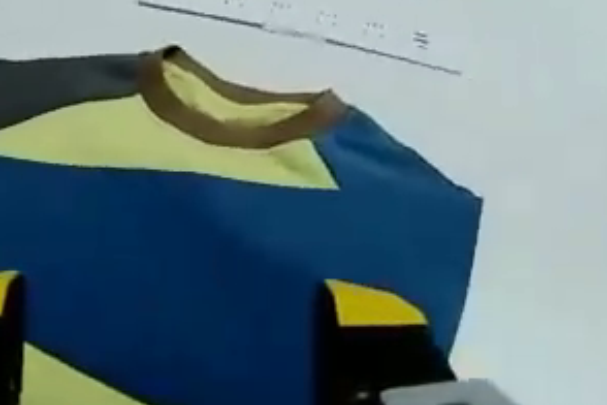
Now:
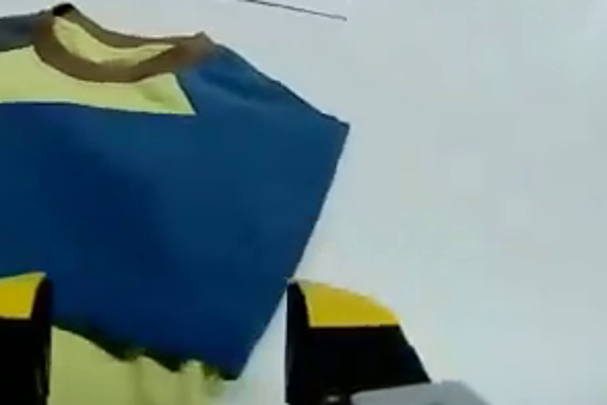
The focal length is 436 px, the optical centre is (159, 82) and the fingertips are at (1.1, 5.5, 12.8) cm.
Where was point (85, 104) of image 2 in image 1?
[218, 175]
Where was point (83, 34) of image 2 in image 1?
[200, 84]
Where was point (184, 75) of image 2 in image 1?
[320, 141]
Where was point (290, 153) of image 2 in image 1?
[428, 233]
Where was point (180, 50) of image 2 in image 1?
[313, 112]
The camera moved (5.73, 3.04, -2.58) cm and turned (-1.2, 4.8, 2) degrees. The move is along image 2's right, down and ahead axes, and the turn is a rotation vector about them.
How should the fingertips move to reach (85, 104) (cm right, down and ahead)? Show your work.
Same point in image 1: (218, 175)
Lens distortion: small
Corrected for the turn = (218, 175) rotated by (1.2, -4.8, -2) degrees = (184, 163)
Parallax in x = 184 - 85 = 99 px
Pixels from centre = 184 - 159 = 25 px
Depth = (focal length * move right - pixels from centre * move ahead) / parallax = (436 * 5.73 - 25 * (-2.58)) / 99 = (2498.28 - (-64.5)) / 99 = 2562.78 / 99 = 25.9 cm
Right of the camera = (x - centre x) * depth / focal length = (85 - 159) * 25.9 / 436 = -4.4 cm
Down from the camera = (y - centre y) * depth / focal length = (104 - 82) * 25.9 / 436 = 1.3 cm
Offset = (right, down, depth) - fingertips = (-4.4, 1.3, 25.9) - (1.1, 5.5, 12.8) = (-5.5, -4.2, 13.1) cm
Between the fingers? no
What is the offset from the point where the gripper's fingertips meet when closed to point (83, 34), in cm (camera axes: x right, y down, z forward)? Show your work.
Same point in image 1: (200, 84)
Lens distortion: small
Corrected for the turn = (200, 84) rotated by (1.2, -4.8, -2) degrees = (163, 74)
Parallax in x = 163 - 83 = 80 px
Pixels from centre = 163 - 159 = 4 px
Depth = (focal length * move right - pixels from centre * move ahead) / parallax = (436 * 5.73 - 4 * (-2.58)) / 80 = (2498.28 - (-10.32)) / 80 = 2508.6 / 80 = 31.4 cm
Right of the camera ≈ -5.6 cm
Down from the camera ≈ -3.6 cm
Offset = (right, down, depth) - fingertips = (-5.6, -3.6, 31.4) - (1.1, 5.5, 12.8) = (-6.7, -9.1, 18.6) cm
Between the fingers? no
